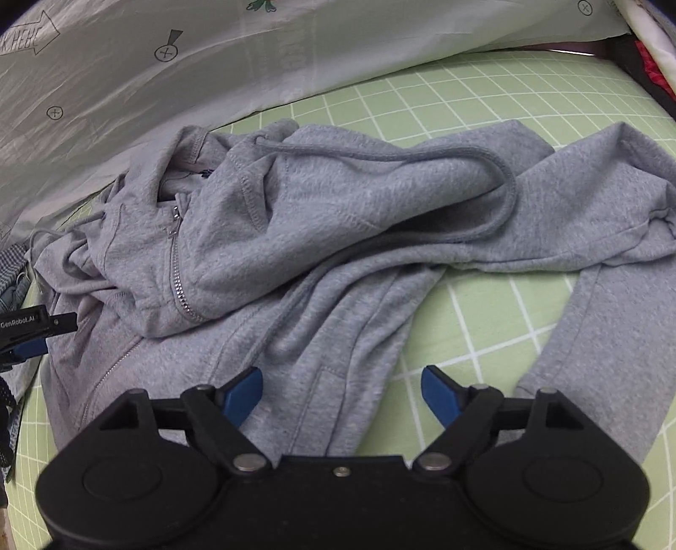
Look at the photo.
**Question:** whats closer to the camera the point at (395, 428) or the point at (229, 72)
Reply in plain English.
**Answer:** Between the point at (229, 72) and the point at (395, 428), the nearer to the camera turns out to be the point at (395, 428).

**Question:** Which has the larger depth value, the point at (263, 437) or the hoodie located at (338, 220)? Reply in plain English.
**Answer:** Of the point at (263, 437) and the hoodie located at (338, 220), the one with the larger depth is the hoodie located at (338, 220).

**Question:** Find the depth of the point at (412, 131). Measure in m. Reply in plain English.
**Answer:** The camera is separated from the point at (412, 131) by 0.244 m.

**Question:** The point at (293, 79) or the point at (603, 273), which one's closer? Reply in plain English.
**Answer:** In this photo, of the point at (603, 273) and the point at (293, 79), the one closer to the camera is the point at (603, 273).

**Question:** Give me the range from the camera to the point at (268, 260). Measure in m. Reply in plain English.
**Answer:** In this image, the depth of the point at (268, 260) is roughly 0.159 m.

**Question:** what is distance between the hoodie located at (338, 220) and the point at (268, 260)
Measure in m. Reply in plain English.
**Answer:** The vector from the hoodie located at (338, 220) to the point at (268, 260) has a length of 0.041 m.

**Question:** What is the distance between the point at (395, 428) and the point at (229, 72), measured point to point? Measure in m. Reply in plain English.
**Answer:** As the crow flies, the point at (395, 428) to the point at (229, 72) is 0.386 m.

